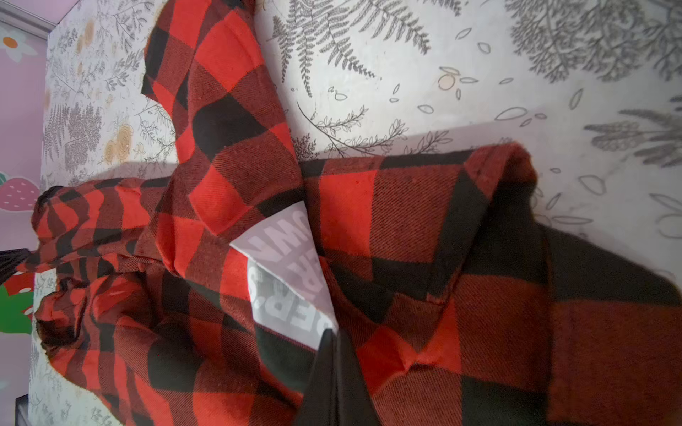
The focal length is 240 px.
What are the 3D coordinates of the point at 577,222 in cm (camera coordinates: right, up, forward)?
(9.3, -0.5, 9.2)

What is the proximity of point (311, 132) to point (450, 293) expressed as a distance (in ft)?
0.380

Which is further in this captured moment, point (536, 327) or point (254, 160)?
point (254, 160)

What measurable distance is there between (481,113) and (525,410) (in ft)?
0.365

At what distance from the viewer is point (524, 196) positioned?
0.315 feet

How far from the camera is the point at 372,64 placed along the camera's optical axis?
0.136m

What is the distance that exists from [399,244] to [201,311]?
0.570ft

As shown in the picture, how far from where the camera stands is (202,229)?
16.4 centimetres

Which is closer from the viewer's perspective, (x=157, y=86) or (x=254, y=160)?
(x=254, y=160)

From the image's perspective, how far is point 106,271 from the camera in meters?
0.276

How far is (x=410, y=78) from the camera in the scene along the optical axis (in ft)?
0.411

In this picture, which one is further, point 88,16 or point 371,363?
point 88,16

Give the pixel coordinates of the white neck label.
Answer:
(291, 265)

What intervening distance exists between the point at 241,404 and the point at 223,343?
47 millimetres

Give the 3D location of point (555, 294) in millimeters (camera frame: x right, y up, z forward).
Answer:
(78, -29, 85)

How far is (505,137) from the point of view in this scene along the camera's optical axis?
10.4 cm

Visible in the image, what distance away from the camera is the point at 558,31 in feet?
0.318

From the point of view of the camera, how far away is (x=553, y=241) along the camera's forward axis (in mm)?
91
